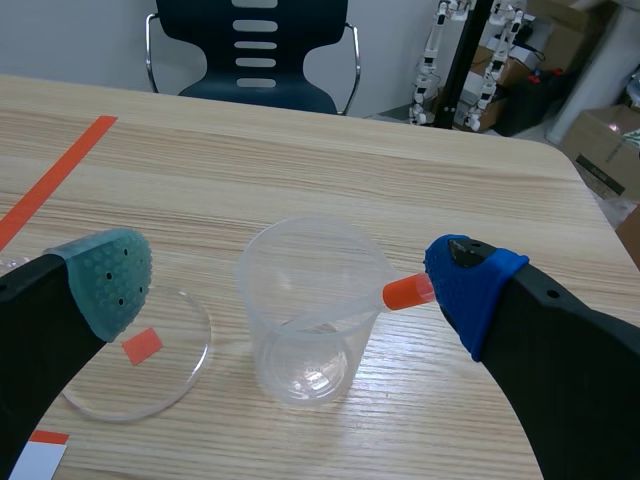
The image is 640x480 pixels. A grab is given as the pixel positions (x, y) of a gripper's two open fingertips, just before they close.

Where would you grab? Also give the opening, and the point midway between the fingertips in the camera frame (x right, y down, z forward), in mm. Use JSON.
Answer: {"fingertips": [[335, 276], [444, 334]], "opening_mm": 62, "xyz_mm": [31, 34, 199]}

